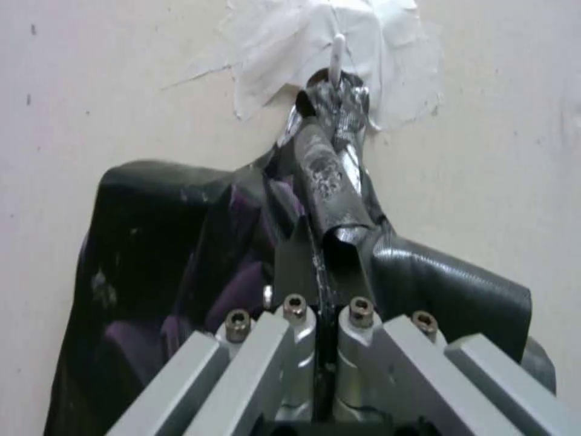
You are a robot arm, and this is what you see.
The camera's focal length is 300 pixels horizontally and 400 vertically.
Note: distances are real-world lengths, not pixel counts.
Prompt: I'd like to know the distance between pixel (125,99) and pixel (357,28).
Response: Best guess: 18.7cm.

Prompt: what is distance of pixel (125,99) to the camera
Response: Around 23.9cm.

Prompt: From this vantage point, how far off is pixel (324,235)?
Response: 11.7cm or so.

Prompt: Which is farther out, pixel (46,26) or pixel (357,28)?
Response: Pixel (46,26) is further.

